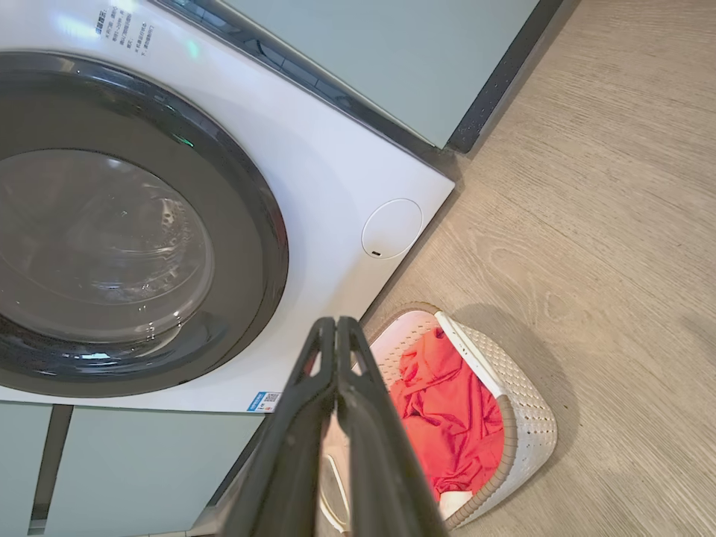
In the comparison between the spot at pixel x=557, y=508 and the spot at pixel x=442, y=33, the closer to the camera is the spot at pixel x=557, y=508.
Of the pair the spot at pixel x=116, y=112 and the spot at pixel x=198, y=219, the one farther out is the spot at pixel x=198, y=219.
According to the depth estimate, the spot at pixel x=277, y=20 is 39.0 cm from the camera.
